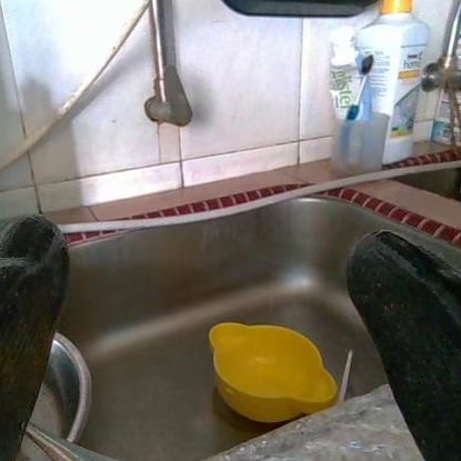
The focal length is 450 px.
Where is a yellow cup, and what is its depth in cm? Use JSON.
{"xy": [267, 370], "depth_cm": 44.9}
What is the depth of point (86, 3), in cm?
48.8
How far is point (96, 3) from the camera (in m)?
0.492
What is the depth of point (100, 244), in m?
0.492
